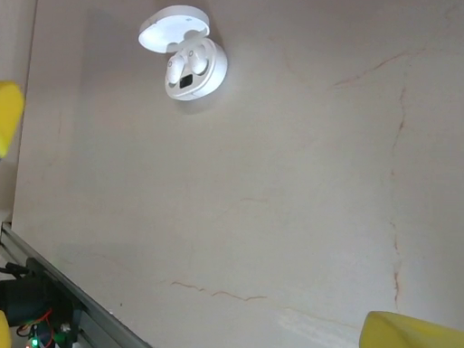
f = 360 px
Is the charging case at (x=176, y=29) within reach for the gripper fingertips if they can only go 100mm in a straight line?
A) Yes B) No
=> B) No
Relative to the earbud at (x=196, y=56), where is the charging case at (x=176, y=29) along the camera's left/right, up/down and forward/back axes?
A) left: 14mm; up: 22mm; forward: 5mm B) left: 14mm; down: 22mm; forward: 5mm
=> A) left: 14mm; up: 22mm; forward: 5mm
